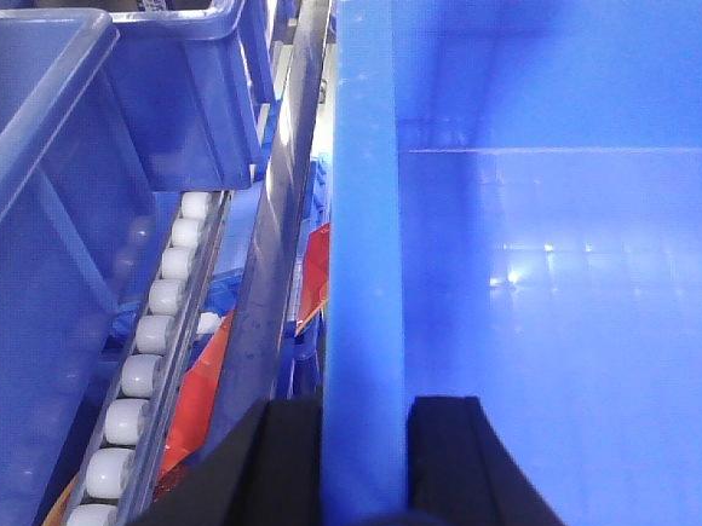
The distance between the camera and the white roller track comes out to 43.0 cm.
The true width of the white roller track is 2.4 cm.
The image puts the large rectangular mid-blue plastic bin at a depth of 29.7 cm.
